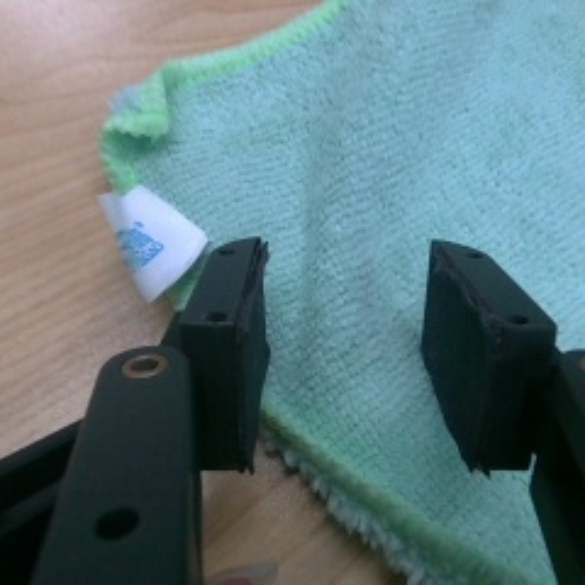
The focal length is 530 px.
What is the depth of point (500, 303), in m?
0.076
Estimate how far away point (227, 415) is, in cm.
7.5
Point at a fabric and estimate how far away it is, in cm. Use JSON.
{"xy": [583, 137], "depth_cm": 13.4}
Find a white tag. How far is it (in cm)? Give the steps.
Pixel: (159, 237)
Edges: (122, 250), (185, 219)
Apparent size = √((185 - 122)² + (250 - 219)²) = 70 px
True size ≈ 1.3 cm
Depth = focal length × true size / apparent size = 530 × 1.3 / 70 = 9.8 cm
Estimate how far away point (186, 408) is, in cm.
6.4
